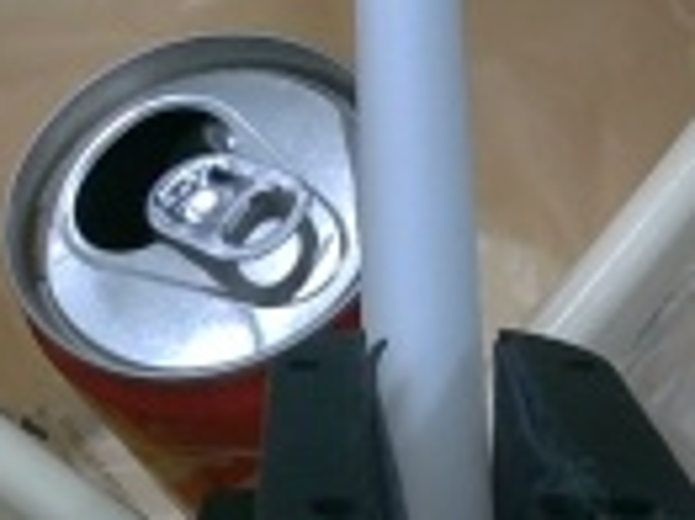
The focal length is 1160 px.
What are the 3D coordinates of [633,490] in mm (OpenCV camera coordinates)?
(20, 16, 78)

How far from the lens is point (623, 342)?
5.91 inches

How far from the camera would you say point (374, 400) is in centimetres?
9.5

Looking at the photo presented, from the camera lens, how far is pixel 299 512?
75 millimetres

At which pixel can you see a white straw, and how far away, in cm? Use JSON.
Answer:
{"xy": [411, 119], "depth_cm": 11.9}

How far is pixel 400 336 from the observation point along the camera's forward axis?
105 mm

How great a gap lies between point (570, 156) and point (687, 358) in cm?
9.1

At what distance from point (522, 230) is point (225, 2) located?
9.7 cm

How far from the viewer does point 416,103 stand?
0.393 feet

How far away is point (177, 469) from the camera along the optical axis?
15.2 centimetres

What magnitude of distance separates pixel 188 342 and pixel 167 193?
0.02m

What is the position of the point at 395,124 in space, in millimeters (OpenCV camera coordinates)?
(5, -13, 119)

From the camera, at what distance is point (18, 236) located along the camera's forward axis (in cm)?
15.3

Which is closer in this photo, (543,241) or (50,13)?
(50,13)

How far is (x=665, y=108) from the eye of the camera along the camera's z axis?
0.24 metres
